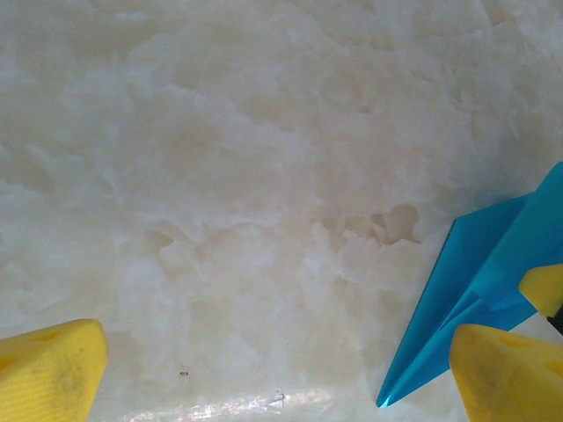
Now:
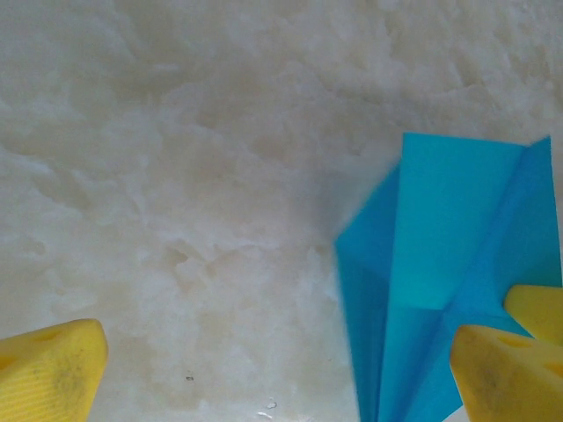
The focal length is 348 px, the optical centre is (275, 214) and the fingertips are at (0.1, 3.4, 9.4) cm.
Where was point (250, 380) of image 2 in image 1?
[253, 371]
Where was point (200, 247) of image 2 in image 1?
[186, 227]
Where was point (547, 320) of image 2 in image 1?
out of view
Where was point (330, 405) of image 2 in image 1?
[344, 394]
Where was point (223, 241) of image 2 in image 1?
[214, 219]
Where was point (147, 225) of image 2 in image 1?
[122, 205]
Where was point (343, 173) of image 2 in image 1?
[351, 134]
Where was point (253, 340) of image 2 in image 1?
[254, 328]
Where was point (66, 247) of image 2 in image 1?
[28, 235]
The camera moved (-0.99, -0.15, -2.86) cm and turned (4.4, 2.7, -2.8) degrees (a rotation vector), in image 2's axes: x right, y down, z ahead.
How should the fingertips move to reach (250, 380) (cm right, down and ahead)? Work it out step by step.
Match in image 1: (253, 371)
Lens distortion: small
With the camera's turn undone = (253, 371) rotated by (-4.4, -2.7, 2.8) degrees = (227, 403)
Shift in x = 227 − 250 = -23 px
Pixels from centre = 227 − 275 = -48 px
Depth = (focal length × move right − pixels from centre × move ahead) ÷ shift = (348 × (-0.99) − (-48) × (-2.86)) ÷ (-23) = (-344.52 − 137.28) ÷ (-23) = -481.8 ÷ (-23) = 20.9 cm
Right of the camera = (x − centre x) × depth ÷ focal length = (250 − 275) × 20.9 ÷ 348 = -1.5 cm
Down from the camera = (y − centre y) × depth ÷ focal length = (380 − 214) × 20.9 ÷ 348 = 10.0 cm
Offset = (right, down, depth) − fingertips = (-1.5, 10.0, 20.9) − (0.1, 3.4, 9.4) = (-1.6, 6.6, 11.5) cm
Would closing now pinch that exact spot? no
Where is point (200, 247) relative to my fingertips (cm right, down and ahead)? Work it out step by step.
Match in image 1: (186, 227)
Lens distortion: small
With the camera's turn undone = (186, 227) rotated by (-4.4, -2.7, 2.8) degrees = (167, 249)
Shift in x = 167 − 200 = -33 px
Pixels from centre = 167 − 275 = -108 px
Depth = (focal length × move right − pixels from centre × move ahead) ÷ shift = (348 × (-0.99) − (-108) × (-2.86)) ÷ (-33) = (-344.52 − 308.88) ÷ (-33) = -653.4 ÷ (-33) = 19.8 cm
Right of the camera = (x − centre x) × depth ÷ focal length = (200 − 275) × 19.8 ÷ 348 = -4.3 cm
Down from the camera = (y − centre y) × depth ÷ focal length = (247 − 214) × 19.8 ÷ 348 = 1.9 cm
Offset = (right, down, depth) − fingertips = (-4.3, 1.9, 19.8) − (0.1, 3.4, 9.4) = (-4.4, -1.5, 10.4) cm
Would closing now pinch that exact spot? no
